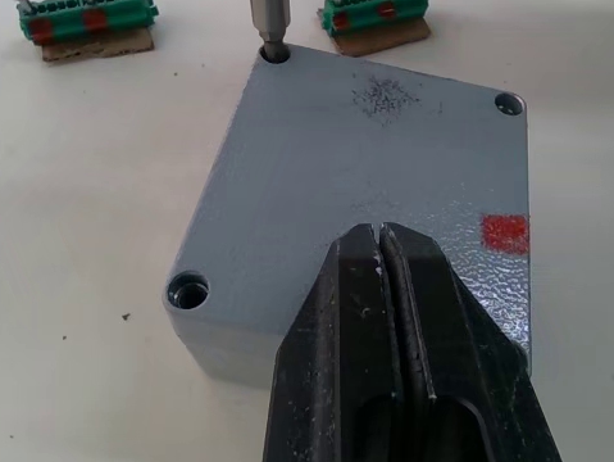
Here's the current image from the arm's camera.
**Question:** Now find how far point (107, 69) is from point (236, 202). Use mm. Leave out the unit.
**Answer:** 114

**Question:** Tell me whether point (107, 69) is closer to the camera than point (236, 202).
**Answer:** no

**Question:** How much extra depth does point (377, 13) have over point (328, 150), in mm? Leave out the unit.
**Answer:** 86

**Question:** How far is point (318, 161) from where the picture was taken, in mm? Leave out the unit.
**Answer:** 112

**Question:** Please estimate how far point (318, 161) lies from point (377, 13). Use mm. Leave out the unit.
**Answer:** 117

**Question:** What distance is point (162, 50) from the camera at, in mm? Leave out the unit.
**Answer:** 195

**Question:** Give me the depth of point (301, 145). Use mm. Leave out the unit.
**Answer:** 114

